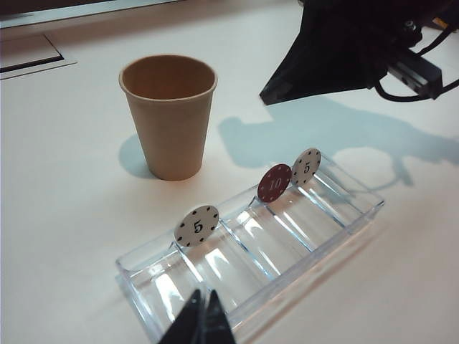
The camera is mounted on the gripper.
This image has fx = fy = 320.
Do you know how wide the paper cup is, in centimeters? No need to be exact. Reply in plain English. Side to side, the width of the paper cup is about 6 centimetres.
Looking at this picture, how long is the paper cup, in centimeters? No need to be exact. Reply in plain English. The longest visible dimension of the paper cup is 11 centimetres.
How much distance separates the camera from the paper cup, in centimeters? No need to be exact. Reply in plain English. The camera sees the paper cup at a depth of 25 centimetres.
